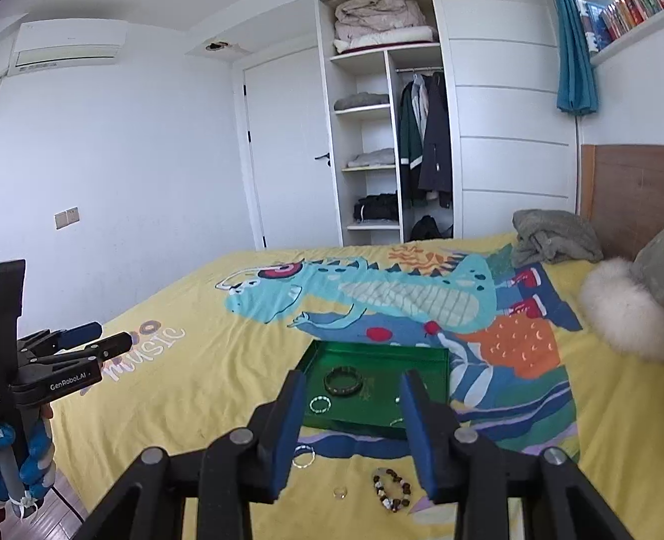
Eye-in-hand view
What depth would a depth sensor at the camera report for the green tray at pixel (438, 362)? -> 1.9 feet.
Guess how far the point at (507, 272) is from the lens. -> 2.9 feet.
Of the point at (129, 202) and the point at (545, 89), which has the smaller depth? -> The point at (545, 89).
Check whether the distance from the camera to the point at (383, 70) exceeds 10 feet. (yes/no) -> No.
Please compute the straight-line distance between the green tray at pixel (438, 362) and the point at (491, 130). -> 4.5 feet.
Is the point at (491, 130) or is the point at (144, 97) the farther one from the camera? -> The point at (144, 97).
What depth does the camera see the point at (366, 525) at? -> 1.0 feet.
